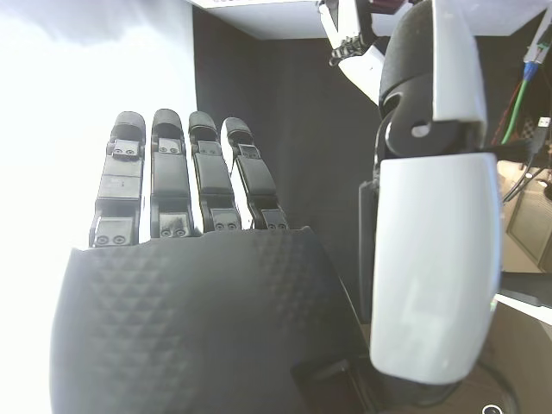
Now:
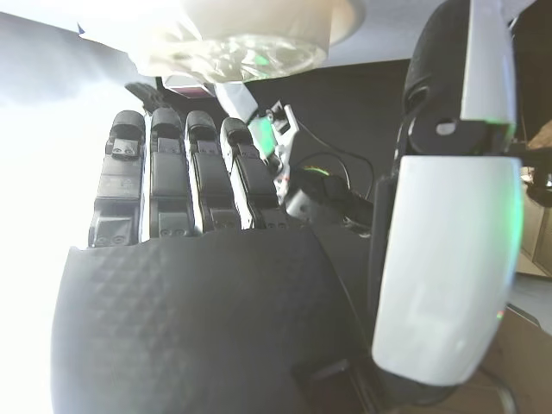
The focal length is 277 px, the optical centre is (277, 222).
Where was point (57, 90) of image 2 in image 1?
[103, 29]
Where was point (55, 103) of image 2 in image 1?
[100, 42]
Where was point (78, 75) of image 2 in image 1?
[124, 18]
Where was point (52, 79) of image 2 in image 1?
[99, 18]
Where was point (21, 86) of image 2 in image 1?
[70, 20]
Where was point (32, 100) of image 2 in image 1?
[79, 36]
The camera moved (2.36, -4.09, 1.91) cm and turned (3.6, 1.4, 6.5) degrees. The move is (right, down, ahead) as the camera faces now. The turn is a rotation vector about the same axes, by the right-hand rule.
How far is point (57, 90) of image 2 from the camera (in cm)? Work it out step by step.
Match in image 1: (103, 29)
Lens distortion: too large to triangulate
Depth ≈ 40.8 cm
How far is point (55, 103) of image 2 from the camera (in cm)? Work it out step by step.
Match in image 1: (100, 42)
Lens distortion: too large to triangulate
Depth ≈ 40.6 cm
